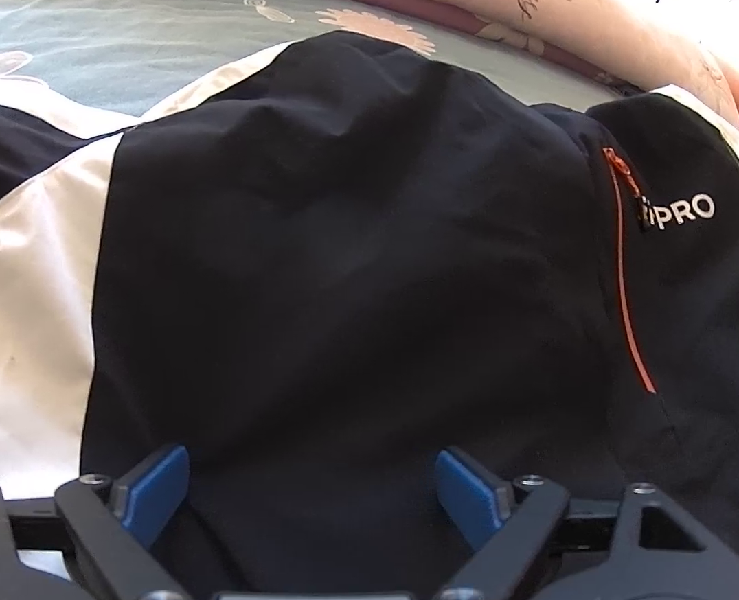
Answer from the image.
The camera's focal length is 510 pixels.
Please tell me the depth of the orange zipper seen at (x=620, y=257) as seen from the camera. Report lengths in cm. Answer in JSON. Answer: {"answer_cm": 23.5}
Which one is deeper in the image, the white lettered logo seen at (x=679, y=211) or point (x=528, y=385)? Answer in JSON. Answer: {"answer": "white lettered logo seen at (x=679, y=211)"}
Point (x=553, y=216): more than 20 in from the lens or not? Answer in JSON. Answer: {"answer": false}
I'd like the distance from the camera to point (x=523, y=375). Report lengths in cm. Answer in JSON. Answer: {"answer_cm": 19.1}
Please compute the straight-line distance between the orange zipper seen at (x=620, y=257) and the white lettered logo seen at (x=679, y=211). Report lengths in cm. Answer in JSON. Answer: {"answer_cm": 7.5}
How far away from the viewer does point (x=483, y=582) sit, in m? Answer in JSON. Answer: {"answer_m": 0.066}
